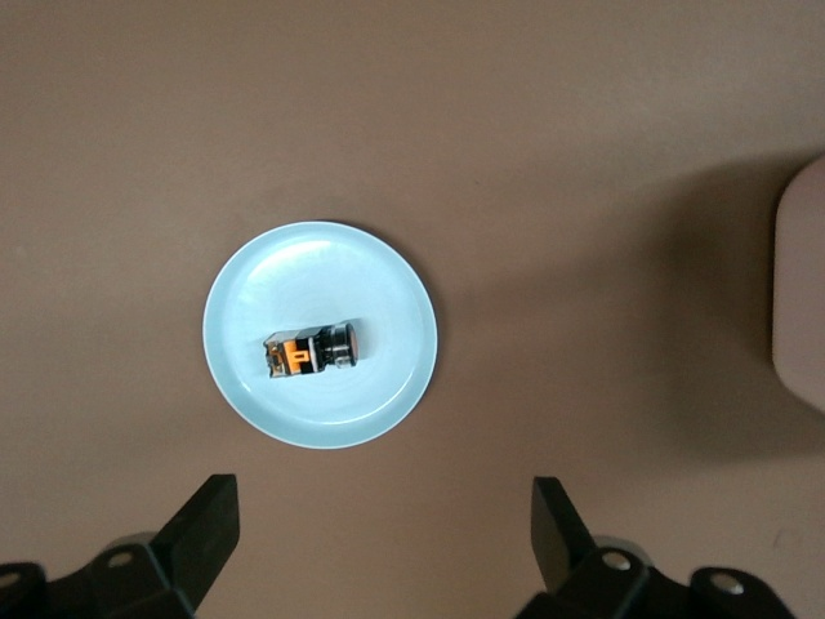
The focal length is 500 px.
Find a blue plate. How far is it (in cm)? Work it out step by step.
Position in the image: (307, 274)
Edge pixels: (204, 335), (436, 335)
Size in the image = 436 - 204 = 232 px
True size ≈ 18.4 cm
Depth = focal length × true size / size in the image = 500 × 18.4 / 232 = 39.7 cm
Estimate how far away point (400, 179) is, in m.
0.384
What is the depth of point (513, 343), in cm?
41.2
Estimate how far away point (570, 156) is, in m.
0.380
